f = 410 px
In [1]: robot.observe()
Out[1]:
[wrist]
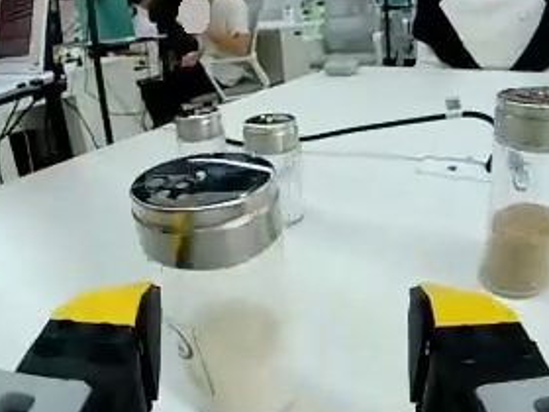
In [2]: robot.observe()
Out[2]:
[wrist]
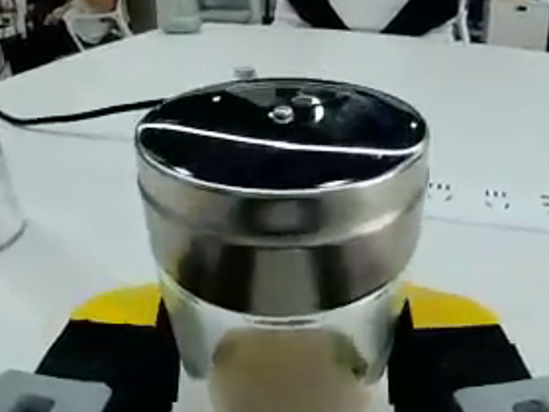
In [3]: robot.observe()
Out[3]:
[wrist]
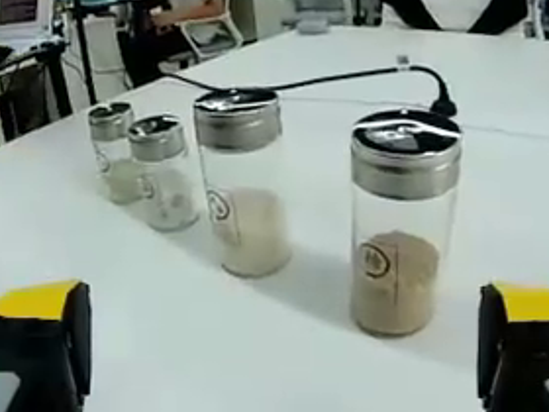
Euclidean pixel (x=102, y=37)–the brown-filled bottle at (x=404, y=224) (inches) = 89.7
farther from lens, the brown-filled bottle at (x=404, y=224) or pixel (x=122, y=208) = pixel (x=122, y=208)
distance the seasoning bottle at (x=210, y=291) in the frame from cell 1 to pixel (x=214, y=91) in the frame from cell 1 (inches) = 84.4
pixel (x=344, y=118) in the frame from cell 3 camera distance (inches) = 20.1
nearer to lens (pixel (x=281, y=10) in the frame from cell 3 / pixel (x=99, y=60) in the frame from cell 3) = pixel (x=99, y=60) in the frame from cell 3
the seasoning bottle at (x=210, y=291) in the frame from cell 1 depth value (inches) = 5.4
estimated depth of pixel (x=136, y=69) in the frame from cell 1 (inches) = 84.3
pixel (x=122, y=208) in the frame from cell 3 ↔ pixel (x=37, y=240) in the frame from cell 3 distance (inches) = 3.5
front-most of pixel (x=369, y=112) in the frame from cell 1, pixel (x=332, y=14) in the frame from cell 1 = pixel (x=369, y=112) in the frame from cell 1
